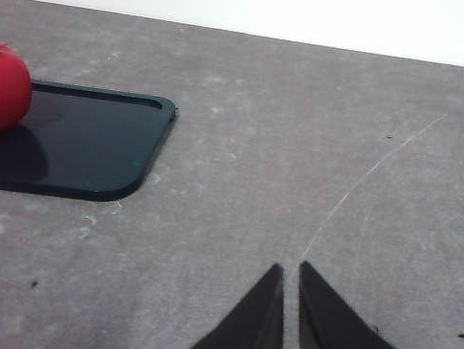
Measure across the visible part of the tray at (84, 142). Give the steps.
True span ≈ 12.4 cm
Edge pixels: (1, 132), (156, 151)
Span in pixels = √((156 − 1)² + (151 − 132)²) = 156 px
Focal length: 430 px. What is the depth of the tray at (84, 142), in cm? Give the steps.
Depth = focal length × true span ÷ span in pixels = 430 × 12.4 ÷ 156 = 34.2 cm
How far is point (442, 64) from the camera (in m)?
0.723
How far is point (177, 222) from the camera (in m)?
0.303
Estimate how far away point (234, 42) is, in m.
0.644
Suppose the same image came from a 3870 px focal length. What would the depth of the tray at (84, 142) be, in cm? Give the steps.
Depth = focal length × true span ÷ span in pixels = 3870 × 12.4 ÷ 156 = 307.6 cm
